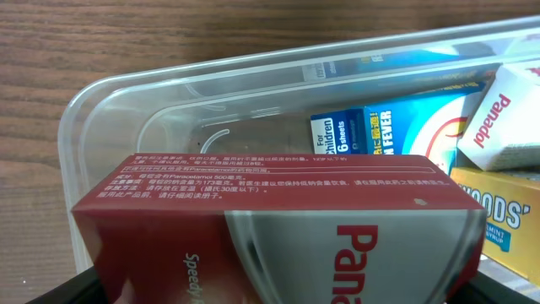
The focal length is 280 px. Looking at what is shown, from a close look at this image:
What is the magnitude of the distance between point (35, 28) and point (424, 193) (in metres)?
0.23

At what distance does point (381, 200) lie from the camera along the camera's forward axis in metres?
0.06

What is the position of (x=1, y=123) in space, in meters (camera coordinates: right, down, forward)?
(-0.170, -0.018, 0.171)

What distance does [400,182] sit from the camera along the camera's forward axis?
67 mm

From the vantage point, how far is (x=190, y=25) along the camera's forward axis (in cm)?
17.4

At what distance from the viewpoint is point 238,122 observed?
0.18 meters

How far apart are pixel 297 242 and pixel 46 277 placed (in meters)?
0.20

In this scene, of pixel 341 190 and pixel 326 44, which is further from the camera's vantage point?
pixel 326 44

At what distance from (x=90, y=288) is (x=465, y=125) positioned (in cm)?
19.1

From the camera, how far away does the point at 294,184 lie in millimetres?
66

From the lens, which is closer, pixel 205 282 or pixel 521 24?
pixel 205 282

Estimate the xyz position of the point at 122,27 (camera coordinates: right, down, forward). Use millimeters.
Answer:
(-95, -79, 172)

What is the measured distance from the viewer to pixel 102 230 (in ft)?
0.19

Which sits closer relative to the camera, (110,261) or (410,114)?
(110,261)

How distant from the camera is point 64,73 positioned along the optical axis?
0.17 metres

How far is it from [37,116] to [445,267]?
223mm

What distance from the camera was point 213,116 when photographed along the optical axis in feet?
0.58

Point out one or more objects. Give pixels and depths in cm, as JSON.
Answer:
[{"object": "red-and-silver box", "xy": [278, 236], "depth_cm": 5.8}]
